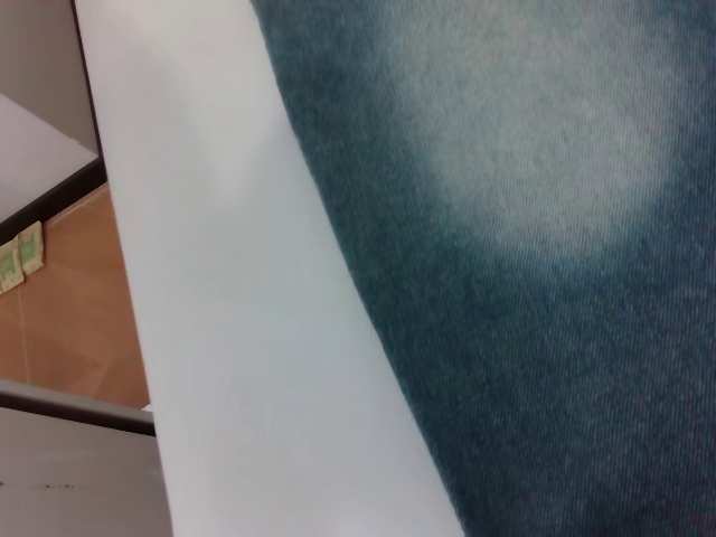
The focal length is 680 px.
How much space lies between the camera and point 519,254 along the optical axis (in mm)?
220

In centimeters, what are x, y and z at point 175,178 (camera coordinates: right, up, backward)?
(-8.3, 4.0, -29.6)

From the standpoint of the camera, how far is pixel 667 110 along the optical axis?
0.712ft

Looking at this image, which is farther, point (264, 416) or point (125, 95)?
point (125, 95)

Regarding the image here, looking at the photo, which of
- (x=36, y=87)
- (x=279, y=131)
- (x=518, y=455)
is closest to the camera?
(x=518, y=455)

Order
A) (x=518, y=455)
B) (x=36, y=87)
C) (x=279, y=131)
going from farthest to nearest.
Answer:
(x=36, y=87) → (x=279, y=131) → (x=518, y=455)

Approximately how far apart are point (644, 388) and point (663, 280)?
0.03m

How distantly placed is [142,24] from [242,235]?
0.469 feet

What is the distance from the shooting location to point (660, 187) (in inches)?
8.26

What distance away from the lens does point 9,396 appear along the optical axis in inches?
21.10

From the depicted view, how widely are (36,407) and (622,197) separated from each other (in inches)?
19.86

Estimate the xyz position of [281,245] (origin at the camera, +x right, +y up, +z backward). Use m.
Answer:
(-0.032, 0.009, -0.260)

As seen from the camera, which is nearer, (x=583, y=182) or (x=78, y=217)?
(x=583, y=182)

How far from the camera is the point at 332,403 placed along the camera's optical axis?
229 millimetres

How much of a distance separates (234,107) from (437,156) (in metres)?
0.10

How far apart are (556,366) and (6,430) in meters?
0.45

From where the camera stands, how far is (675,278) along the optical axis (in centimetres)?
20.0

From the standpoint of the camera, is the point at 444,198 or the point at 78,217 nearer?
the point at 444,198

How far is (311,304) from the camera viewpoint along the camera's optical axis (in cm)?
24.6

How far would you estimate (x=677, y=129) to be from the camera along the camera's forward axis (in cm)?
21.4

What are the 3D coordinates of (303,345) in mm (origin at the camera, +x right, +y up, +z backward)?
(-22, -27, -242)

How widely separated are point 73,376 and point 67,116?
51.1 centimetres

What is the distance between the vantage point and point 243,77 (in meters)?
0.30
